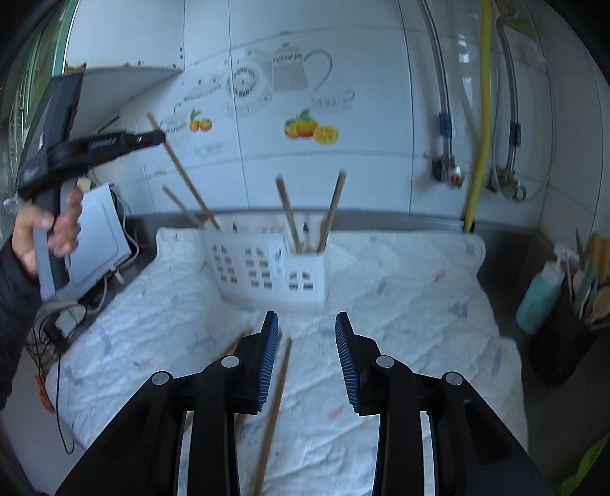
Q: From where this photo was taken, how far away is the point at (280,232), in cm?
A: 30.3 cm from the camera.
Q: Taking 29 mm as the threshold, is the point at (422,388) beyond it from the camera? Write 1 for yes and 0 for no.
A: 1
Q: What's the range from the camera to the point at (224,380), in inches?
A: 2.6 in.
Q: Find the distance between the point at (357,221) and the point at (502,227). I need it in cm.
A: Best guess: 30.9 cm.
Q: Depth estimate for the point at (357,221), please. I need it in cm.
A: I'd say 43.1 cm.
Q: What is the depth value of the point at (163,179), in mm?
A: I'd estimate 514 mm.
